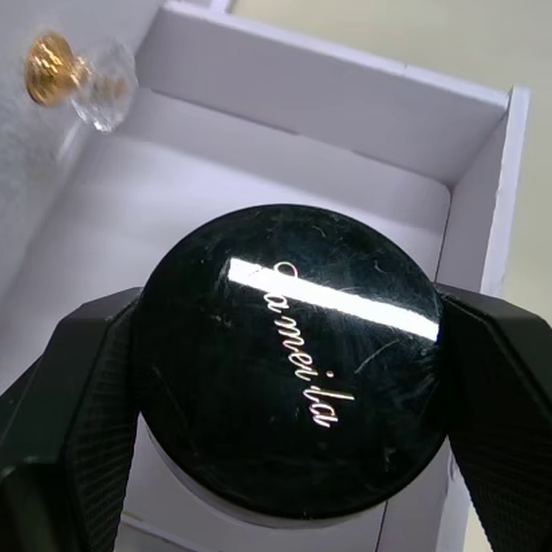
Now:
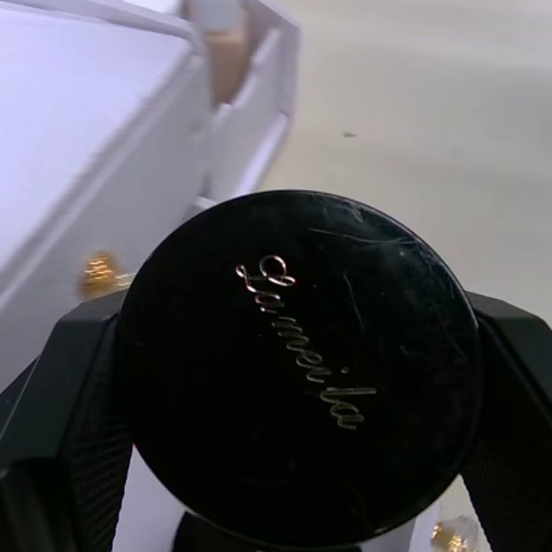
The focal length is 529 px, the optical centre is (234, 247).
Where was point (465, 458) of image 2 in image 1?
on the gripper
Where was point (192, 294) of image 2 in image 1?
moved
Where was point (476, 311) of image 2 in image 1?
on the gripper
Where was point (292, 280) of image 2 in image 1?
moved
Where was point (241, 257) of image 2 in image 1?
moved
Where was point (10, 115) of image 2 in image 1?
out of view
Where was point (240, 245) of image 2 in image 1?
moved
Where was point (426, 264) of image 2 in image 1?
on the gripper
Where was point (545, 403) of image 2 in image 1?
on the gripper
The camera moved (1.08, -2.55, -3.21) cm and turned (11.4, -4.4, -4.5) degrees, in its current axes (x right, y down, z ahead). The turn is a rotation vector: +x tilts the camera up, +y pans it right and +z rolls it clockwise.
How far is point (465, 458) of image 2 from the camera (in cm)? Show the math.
Match in image 1: it moves with the camera, so can't triangulate
Estimated depth ≈ 6.8 cm
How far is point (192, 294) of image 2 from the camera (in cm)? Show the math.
Match in image 1: it moved, so can't triangulate
Estimated depth ≈ 7.3 cm
